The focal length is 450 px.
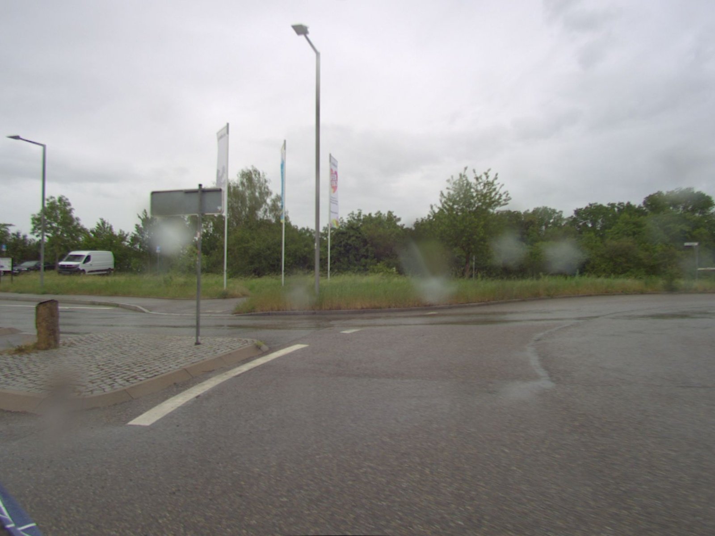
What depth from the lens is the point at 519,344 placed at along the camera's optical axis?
25.3ft

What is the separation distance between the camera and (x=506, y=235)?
2679 cm

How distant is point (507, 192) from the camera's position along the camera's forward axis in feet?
90.4

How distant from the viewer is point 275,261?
39.0 metres

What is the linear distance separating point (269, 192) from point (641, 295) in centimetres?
4094

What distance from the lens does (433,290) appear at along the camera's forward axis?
14595 millimetres

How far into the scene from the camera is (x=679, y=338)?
7783 mm

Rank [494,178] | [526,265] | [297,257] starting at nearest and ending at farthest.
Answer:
[494,178]
[297,257]
[526,265]

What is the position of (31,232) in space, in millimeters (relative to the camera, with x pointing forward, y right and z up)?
(40310, -30121, 3225)

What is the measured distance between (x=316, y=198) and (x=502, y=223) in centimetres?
1485

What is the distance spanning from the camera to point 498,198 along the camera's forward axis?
27.7 meters

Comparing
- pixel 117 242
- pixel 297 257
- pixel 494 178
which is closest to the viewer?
pixel 494 178

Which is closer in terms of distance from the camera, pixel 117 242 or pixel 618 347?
pixel 618 347

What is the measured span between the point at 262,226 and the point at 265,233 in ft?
2.58

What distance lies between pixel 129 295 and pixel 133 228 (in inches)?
1138

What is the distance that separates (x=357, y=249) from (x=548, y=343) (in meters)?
42.1

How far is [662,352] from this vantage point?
22.0 ft

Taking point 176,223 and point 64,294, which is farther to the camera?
point 176,223

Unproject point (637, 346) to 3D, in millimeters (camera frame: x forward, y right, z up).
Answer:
(7193, 4419, -1212)

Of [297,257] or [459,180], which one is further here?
[297,257]

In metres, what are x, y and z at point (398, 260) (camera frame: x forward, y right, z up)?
(48.99, 4.44, 0.78)

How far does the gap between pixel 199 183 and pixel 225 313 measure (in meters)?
7.53

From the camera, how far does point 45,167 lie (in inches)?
969
